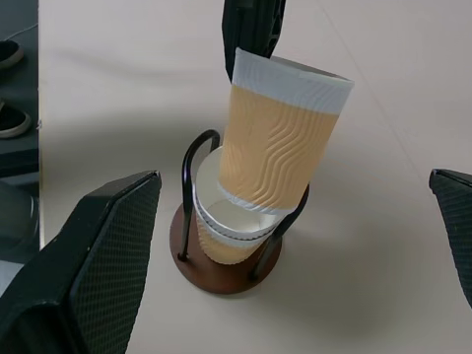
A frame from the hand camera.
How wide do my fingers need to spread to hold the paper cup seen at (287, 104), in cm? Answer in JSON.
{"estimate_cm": 5.9}
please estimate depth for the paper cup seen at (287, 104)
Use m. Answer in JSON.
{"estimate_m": 0.205}
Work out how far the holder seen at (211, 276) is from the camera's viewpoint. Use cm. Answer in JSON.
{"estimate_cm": 33.5}
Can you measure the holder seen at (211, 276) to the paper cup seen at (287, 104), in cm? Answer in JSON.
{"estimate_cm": 19.6}
